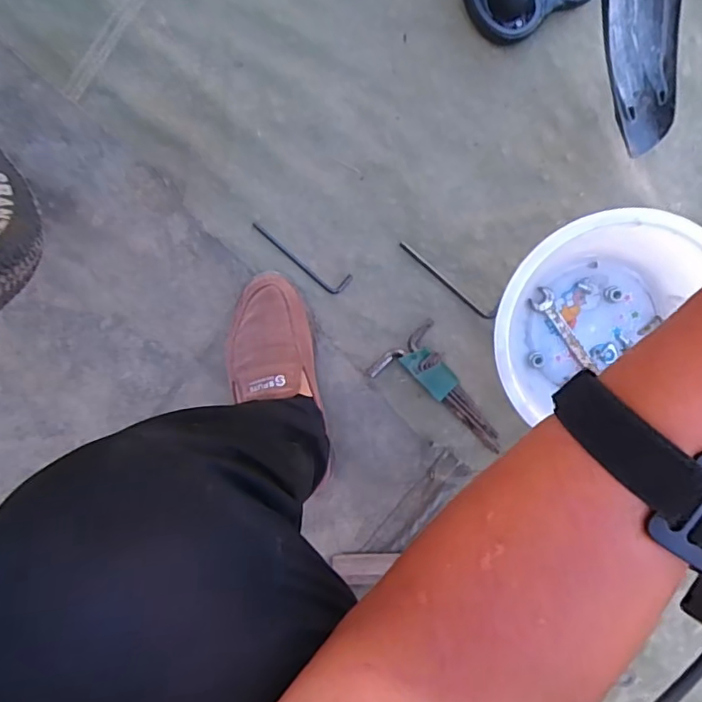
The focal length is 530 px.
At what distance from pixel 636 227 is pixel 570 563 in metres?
0.450

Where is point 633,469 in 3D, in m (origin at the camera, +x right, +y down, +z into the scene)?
(0.097, 0.041, 0.183)

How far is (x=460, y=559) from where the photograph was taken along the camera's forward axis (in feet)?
0.649

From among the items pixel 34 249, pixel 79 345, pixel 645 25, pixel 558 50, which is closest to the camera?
pixel 34 249

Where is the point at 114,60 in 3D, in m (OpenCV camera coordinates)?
(-0.249, -0.305, 0.559)

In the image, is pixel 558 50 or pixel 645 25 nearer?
pixel 645 25

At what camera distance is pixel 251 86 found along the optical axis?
1.861 ft

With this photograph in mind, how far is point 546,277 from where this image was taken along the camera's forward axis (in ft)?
1.977

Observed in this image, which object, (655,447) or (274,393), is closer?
(655,447)

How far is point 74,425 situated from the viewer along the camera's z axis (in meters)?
0.630

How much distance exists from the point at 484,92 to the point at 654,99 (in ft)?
0.540

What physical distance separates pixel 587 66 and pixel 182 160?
1.456ft

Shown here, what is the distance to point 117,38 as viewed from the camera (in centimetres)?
55.7

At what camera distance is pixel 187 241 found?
595 millimetres

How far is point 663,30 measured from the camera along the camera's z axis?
0.467 meters

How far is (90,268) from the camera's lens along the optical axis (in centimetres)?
59.5

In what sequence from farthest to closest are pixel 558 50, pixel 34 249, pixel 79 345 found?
pixel 79 345
pixel 558 50
pixel 34 249

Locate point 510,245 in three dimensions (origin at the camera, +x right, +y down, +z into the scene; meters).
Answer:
(0.180, -0.119, 0.599)

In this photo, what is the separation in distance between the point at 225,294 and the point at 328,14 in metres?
0.320

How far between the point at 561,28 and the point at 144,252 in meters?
0.507

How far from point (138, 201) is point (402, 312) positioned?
0.318m

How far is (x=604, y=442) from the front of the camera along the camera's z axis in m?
0.189

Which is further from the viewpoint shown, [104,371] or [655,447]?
[104,371]
